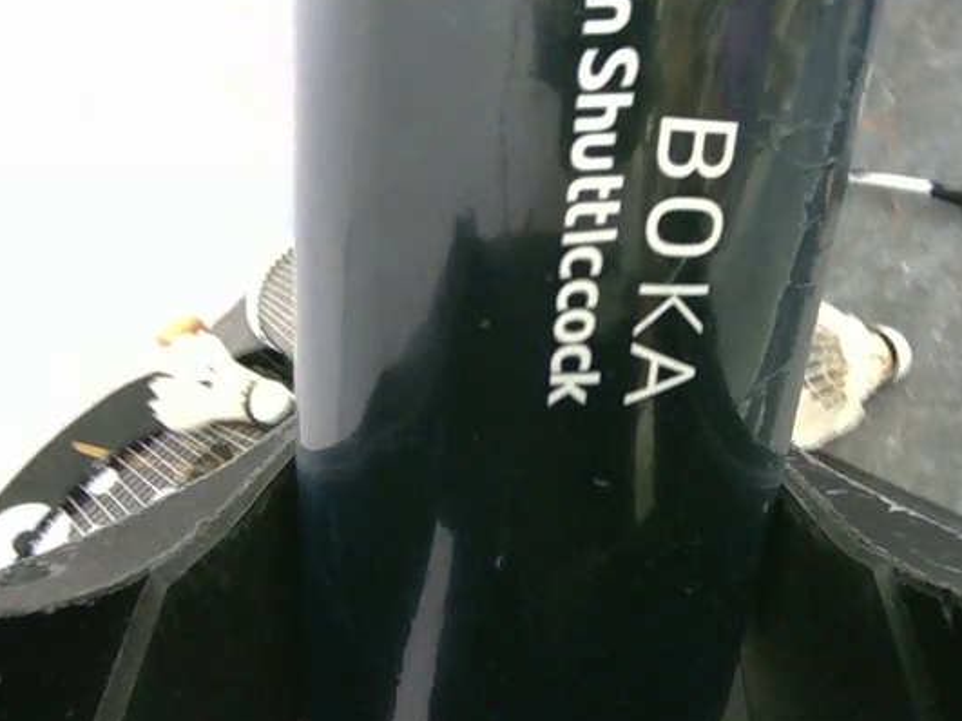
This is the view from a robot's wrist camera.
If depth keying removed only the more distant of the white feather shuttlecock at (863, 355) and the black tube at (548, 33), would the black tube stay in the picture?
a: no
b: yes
b
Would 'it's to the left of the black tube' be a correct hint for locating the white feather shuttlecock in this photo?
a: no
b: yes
a
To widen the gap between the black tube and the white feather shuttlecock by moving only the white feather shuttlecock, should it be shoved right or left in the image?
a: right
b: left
a
